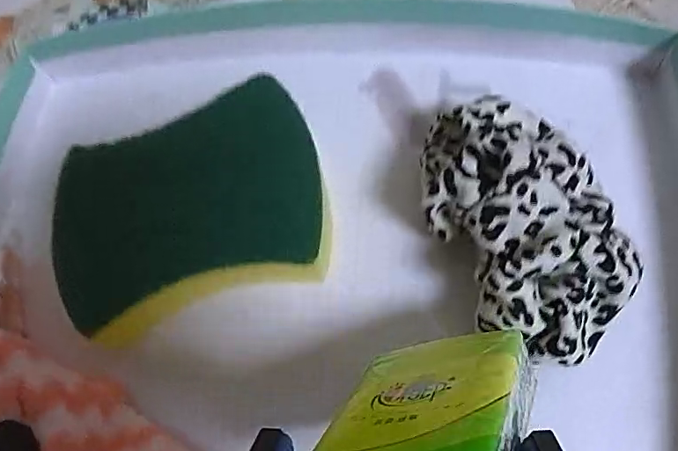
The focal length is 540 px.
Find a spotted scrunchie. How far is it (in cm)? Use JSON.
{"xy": [504, 181], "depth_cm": 14.5}
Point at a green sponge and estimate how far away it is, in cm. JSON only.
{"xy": [211, 200], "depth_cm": 16.0}
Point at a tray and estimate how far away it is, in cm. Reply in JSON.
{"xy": [652, 418], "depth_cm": 16.7}
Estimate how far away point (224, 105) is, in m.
0.168
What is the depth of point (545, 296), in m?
0.152
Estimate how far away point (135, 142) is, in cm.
16.6
